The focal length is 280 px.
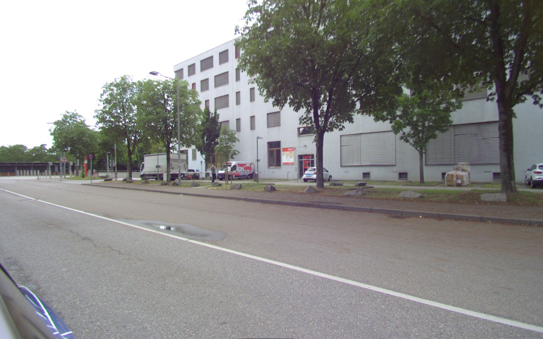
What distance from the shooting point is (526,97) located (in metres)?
10.4

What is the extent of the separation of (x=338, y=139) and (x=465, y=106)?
11.8 metres

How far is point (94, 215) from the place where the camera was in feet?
32.7

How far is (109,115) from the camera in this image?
2852 cm

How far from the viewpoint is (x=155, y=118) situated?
2341 cm

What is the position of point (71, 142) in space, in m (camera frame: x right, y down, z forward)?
(-27.74, -3.63, 39.93)

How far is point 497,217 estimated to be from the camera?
7367 millimetres

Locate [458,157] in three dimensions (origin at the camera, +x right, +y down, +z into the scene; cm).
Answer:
(1659, -91, 2447)

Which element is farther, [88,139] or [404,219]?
[88,139]

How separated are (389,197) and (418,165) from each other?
17241 mm

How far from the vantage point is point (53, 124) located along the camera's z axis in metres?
47.0

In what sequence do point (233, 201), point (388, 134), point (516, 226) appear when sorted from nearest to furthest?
1. point (516, 226)
2. point (233, 201)
3. point (388, 134)

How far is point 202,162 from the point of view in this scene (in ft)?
142

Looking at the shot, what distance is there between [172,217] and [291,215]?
393 centimetres

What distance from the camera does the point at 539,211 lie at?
7793 mm

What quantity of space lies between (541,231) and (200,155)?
45.1 meters

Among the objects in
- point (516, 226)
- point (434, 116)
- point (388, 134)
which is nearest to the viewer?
point (516, 226)

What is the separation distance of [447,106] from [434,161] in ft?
18.5

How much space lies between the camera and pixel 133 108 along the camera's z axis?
101ft

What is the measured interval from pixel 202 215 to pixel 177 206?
2.79 meters

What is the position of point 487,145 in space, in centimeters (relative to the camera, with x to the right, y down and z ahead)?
(1812, -181, 2315)

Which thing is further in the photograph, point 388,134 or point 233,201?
point 388,134

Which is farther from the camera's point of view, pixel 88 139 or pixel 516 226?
pixel 88 139
